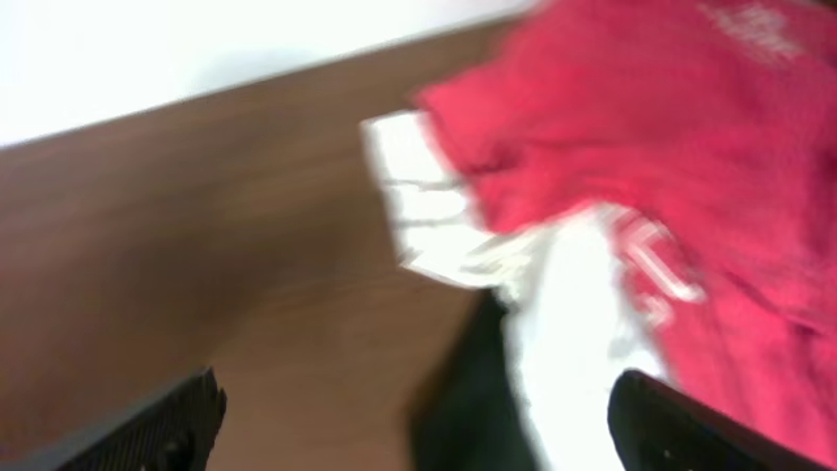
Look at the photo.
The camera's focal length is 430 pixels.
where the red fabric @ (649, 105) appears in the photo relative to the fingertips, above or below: above
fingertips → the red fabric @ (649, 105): 294 mm
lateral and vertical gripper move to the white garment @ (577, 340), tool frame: 99 mm right, then 96 mm down
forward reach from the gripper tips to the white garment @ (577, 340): 139 mm
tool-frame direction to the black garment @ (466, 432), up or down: down
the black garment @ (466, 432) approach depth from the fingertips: 114 mm
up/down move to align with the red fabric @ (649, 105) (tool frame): 30 mm up
